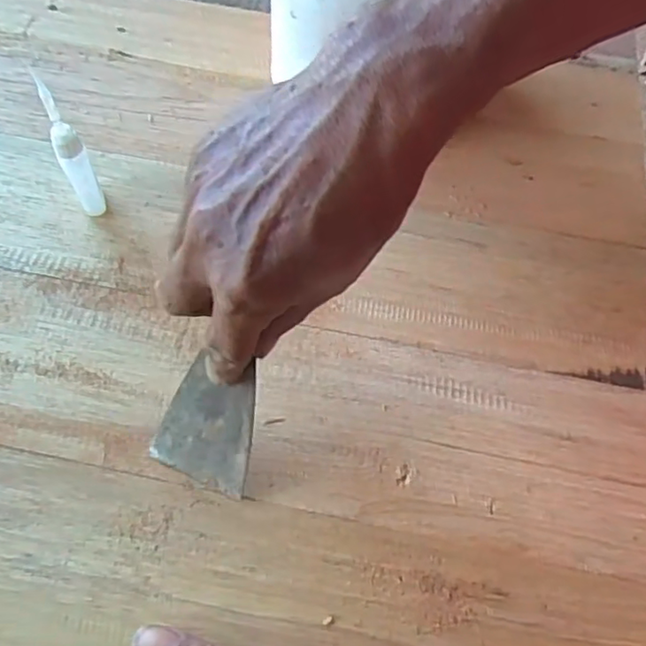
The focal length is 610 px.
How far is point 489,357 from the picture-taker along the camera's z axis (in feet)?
1.250

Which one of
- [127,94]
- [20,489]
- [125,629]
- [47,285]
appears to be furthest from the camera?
[127,94]

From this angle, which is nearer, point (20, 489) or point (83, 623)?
point (83, 623)

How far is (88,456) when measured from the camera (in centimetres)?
33.7

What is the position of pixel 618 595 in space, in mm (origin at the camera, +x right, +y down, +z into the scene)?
(152, 140, 313)

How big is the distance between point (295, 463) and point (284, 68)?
11.32 inches

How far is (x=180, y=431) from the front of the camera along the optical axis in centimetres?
33.1

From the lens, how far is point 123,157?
0.447m

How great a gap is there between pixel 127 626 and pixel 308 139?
24.4 cm

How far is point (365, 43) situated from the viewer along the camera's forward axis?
0.215 metres

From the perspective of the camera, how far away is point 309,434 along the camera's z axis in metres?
0.349

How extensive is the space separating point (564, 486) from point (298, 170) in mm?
239

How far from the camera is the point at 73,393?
35.5 centimetres

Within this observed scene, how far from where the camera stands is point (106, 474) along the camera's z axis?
0.332m

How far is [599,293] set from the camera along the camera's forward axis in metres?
0.409

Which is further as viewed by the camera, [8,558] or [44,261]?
[44,261]

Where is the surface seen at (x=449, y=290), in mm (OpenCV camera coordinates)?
(83, -21, 402)

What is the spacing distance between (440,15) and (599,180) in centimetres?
29.9

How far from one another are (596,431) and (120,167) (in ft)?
1.197

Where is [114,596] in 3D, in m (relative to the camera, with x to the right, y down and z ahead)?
(-0.103, 0.136, 0.302)

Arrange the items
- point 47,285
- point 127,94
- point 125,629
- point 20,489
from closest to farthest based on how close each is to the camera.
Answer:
point 125,629, point 20,489, point 47,285, point 127,94

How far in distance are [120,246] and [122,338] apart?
70 millimetres

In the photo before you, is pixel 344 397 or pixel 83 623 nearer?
pixel 83 623
